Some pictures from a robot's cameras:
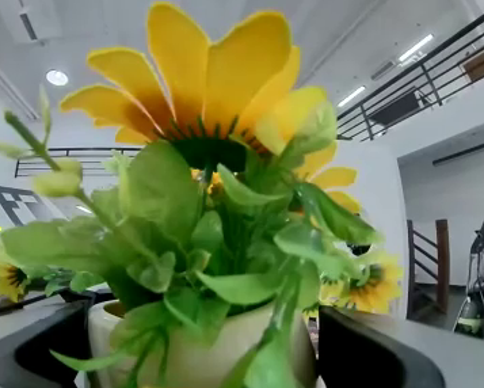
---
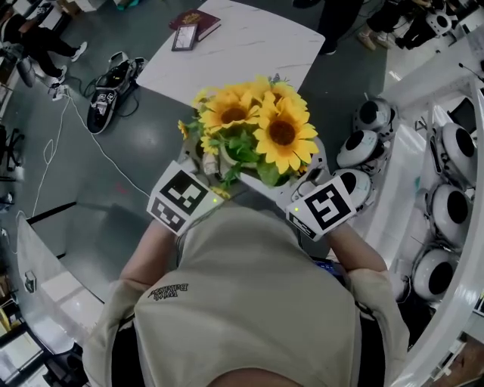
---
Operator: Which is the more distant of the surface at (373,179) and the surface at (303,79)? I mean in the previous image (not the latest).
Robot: The surface at (303,79)
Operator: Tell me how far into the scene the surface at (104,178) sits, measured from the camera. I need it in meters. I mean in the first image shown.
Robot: About 4.34 m
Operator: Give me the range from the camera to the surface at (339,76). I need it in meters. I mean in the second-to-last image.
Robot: About 6.04 m
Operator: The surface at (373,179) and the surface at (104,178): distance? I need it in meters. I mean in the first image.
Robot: About 5.28 m
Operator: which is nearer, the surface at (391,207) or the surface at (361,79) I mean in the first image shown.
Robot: The surface at (391,207)
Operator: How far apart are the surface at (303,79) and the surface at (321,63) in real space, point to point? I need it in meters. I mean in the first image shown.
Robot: About 0.79 m
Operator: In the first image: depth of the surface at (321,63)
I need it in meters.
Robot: About 5.54 m
